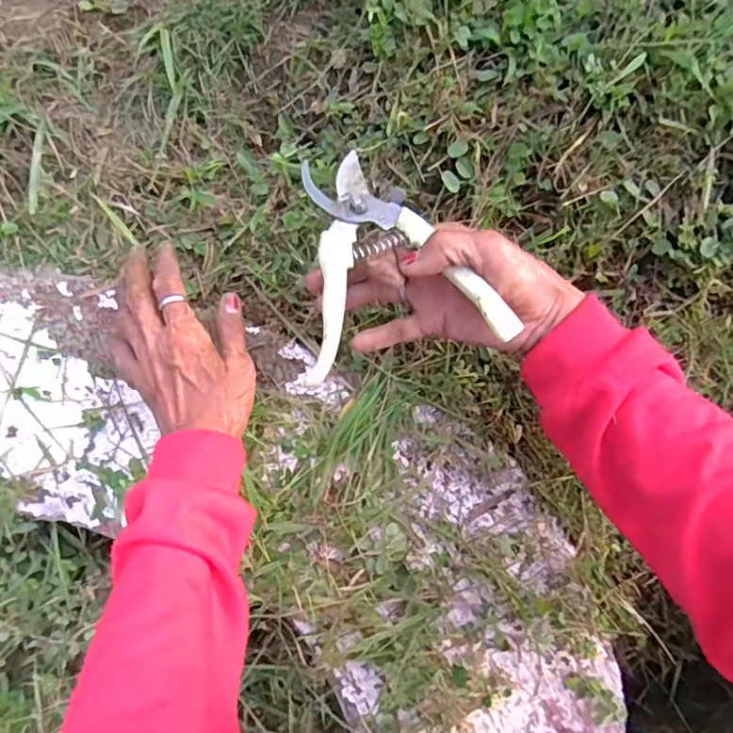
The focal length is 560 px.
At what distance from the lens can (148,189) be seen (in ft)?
1.39

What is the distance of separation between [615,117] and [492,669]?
1.328 ft

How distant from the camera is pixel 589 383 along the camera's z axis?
1.018ft

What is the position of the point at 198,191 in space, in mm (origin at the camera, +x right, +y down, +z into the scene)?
(-127, -132, 426)

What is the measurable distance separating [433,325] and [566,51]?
20.7 cm

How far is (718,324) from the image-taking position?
405mm

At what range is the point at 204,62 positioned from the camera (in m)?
0.41

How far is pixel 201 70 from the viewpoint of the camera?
0.41m

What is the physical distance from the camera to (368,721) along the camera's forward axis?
16.83 inches

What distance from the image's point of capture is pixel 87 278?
0.41 metres

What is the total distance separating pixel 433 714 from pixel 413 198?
37.6 centimetres

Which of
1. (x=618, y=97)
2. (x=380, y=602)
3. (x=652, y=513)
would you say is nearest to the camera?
(x=652, y=513)

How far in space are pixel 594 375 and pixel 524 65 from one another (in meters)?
0.22

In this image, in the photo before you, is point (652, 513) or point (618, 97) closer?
point (652, 513)

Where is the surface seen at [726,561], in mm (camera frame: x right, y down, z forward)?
(182, 98, 285)

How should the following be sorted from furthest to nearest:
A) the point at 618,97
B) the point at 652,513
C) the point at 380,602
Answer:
1. the point at 380,602
2. the point at 618,97
3. the point at 652,513

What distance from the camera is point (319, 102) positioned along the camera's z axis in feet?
1.35

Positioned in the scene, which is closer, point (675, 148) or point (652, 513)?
point (652, 513)

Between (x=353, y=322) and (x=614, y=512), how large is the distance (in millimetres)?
214

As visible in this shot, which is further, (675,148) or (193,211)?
(193,211)

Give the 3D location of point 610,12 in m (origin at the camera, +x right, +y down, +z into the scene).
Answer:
(0.162, -0.235, 0.376)

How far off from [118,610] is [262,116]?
0.35m

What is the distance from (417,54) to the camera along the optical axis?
0.39 meters
